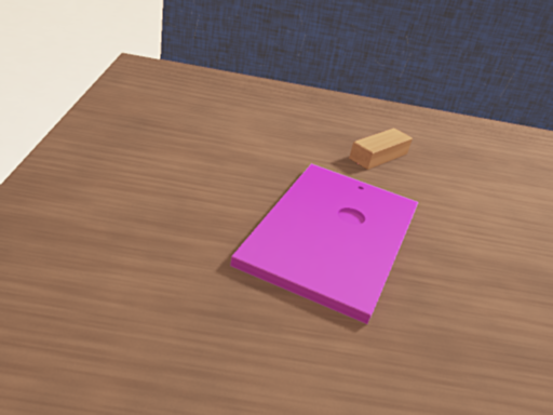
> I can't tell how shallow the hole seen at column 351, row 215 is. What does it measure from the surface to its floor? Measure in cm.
Approximately 0.3 cm.
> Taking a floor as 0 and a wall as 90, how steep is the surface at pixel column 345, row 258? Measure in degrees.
Approximately 0°.
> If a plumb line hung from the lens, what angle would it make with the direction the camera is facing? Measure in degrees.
Approximately 56°.
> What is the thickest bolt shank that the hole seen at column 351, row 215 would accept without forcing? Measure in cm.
Approximately 2.1 cm.
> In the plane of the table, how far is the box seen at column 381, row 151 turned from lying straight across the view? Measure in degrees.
Approximately 43°.
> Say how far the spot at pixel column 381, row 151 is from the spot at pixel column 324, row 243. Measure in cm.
Approximately 14.4 cm.
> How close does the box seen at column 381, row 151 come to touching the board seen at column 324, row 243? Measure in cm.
Approximately 3.6 cm.
